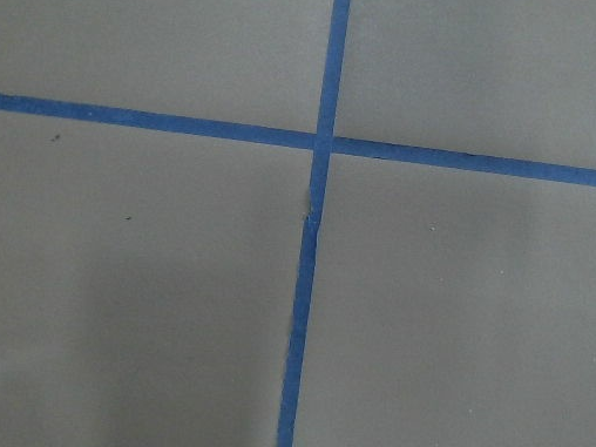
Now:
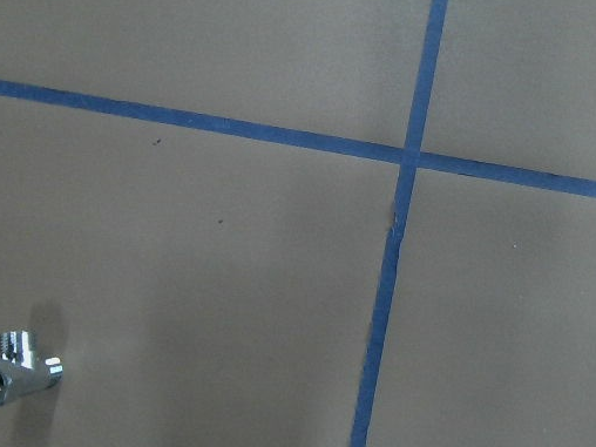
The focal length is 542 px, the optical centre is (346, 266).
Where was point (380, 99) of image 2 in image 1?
[289, 83]
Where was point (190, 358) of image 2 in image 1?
[106, 363]
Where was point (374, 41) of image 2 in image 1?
[280, 22]
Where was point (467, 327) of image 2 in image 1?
[389, 314]
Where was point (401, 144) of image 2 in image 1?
[313, 130]
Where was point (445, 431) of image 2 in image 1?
[372, 419]
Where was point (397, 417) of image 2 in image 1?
[323, 408]
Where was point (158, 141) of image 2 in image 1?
[57, 137]
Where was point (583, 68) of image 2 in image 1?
[494, 43]
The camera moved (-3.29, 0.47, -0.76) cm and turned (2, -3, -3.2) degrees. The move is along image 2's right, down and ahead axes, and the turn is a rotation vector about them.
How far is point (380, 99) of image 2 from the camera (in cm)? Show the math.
In image 1: (289, 83)
Lens distortion: small
Without the rotation = (289, 83) rotated by (-2, 3, 3.2) degrees = (328, 102)
Shift in x = 328 - 380 = -52 px
Pixels from centre = 328 - 346 = -18 px
Depth = (focal length * move right - pixels from centre * move ahead) / shift = (542 * (-3.29) - (-18) * (-0.76)) / (-52) = (-1783.18 - 13.68) / (-52) = -1796.86 / (-52) = 34.6 cm
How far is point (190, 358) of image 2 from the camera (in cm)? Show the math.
In image 1: (106, 363)
Lens distortion: small
Without the rotation = (106, 363) rotated by (-2, 3, 3.2) degrees = (132, 368)
Shift in x = 132 - 190 = -58 px
Pixels from centre = 132 - 346 = -214 px
Depth = (focal length * move right - pixels from centre * move ahead) / shift = (542 * (-3.29) - (-214) * (-0.76)) / (-58) = (-1783.18 - 162.64) / (-58) = -1945.82 / (-58) = 33.5 cm
